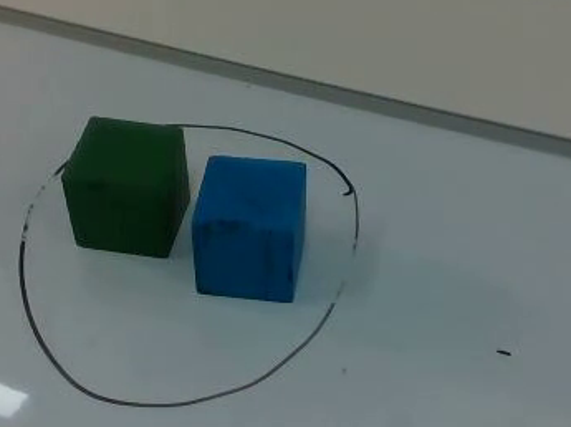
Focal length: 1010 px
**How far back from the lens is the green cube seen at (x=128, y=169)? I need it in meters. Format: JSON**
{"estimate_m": 0.495}

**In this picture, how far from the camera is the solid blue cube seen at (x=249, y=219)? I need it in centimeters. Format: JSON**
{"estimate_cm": 46.7}

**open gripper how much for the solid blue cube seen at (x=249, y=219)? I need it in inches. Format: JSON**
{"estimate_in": 2.1}

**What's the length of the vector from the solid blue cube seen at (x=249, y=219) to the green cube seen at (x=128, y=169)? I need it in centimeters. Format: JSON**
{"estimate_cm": 7.1}

